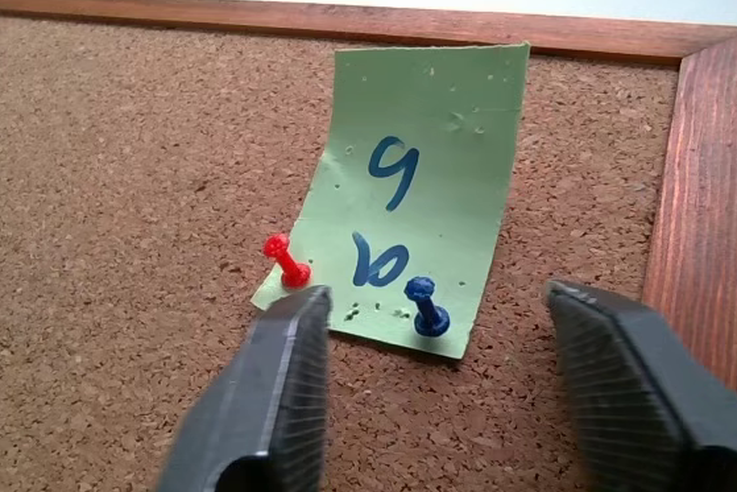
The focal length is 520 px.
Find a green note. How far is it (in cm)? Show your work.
Pixel: (412, 178)
Edges: (369, 337), (439, 48)
Span in the image = √((439 − 369)² + (337 − 48)²) = 297 px
Real span ≈ 6.9 cm
Distance from the camera = focal length × real span / span in the image = 520 × 6.9 / 297 = 12.1 cm
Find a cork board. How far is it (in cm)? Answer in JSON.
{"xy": [137, 156], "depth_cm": 16.2}
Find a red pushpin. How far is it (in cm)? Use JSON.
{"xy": [295, 273], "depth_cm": 12.0}
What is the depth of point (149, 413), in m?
0.109
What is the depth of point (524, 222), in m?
0.122
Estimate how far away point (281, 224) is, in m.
0.135
